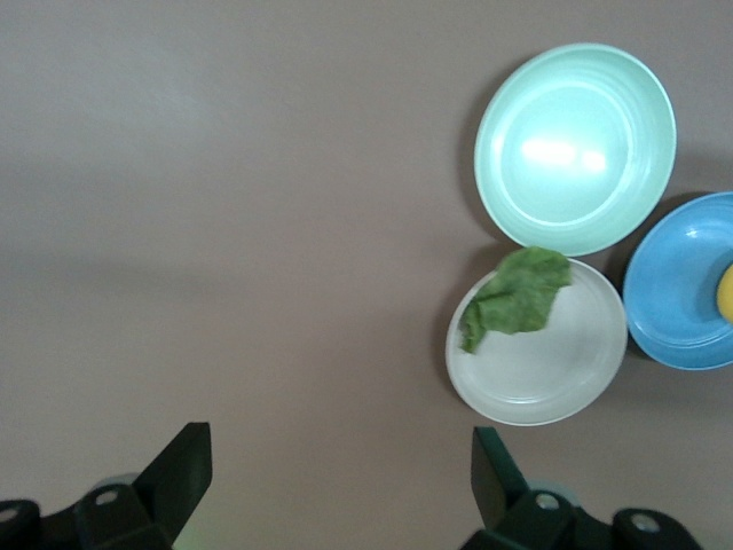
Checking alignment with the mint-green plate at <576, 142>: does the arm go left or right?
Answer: Right
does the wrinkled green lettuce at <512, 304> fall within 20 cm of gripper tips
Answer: No
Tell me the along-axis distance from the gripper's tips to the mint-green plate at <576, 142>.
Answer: 295 mm
